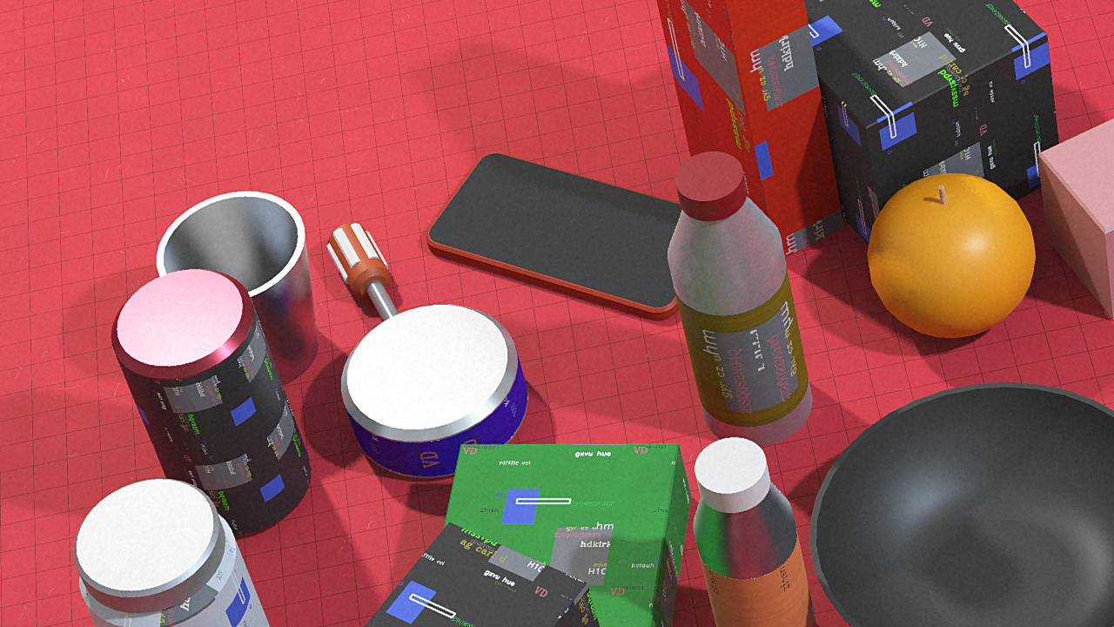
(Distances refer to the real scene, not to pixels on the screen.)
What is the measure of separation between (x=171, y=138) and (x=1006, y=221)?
1.546ft

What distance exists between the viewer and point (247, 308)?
62.55 inches

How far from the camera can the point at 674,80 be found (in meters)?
1.733

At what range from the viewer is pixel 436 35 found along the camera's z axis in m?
1.867

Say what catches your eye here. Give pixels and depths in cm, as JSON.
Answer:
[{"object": "can", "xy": [433, 388], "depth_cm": 165.2}]

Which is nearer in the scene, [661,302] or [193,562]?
[193,562]

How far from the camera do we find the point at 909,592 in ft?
5.121

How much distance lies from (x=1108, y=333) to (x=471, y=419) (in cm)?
29.9

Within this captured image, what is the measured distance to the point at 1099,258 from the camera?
5.343 ft

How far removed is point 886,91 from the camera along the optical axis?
1.640 m

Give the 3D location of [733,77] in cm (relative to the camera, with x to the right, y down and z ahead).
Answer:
(8.2, -10.9, 163.4)

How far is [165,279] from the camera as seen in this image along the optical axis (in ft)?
5.275

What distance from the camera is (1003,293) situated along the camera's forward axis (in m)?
1.621

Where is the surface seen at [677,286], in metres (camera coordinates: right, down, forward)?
(0.054, -0.012, 1.577)

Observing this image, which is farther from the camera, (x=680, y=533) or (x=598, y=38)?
(x=598, y=38)

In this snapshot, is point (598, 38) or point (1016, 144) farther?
point (598, 38)

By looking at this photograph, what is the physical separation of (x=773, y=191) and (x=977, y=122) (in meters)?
0.102

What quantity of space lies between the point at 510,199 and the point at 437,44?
0.446ft
